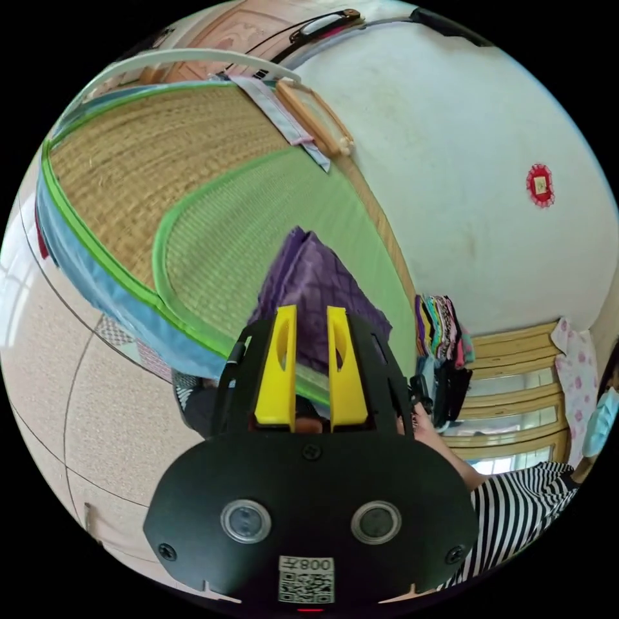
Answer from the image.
Could you estimate how far pixel (396, 264) is from the camera?
[1] 829 mm
[2] 375 mm
[3] 1231 mm
[4] 558 mm
1
What is the depth value of pixel (418, 354)?
[1] 1059 mm
[2] 2151 mm
1
How far off is pixel (284, 190) from whoever took this picture?
[1] 296 mm
[2] 208 mm
1
What distance separates pixel (445, 204) from pixel (173, 327)?
[1] 567 mm
[2] 1077 mm
2
Which is more close to camera, pixel (281, 206) or pixel (173, 327)?
[1] pixel (173, 327)
[2] pixel (281, 206)
1
Depth estimate for pixel (436, 180), please.
[1] 1162 mm
[2] 814 mm
[3] 571 mm
[4] 400 mm
3
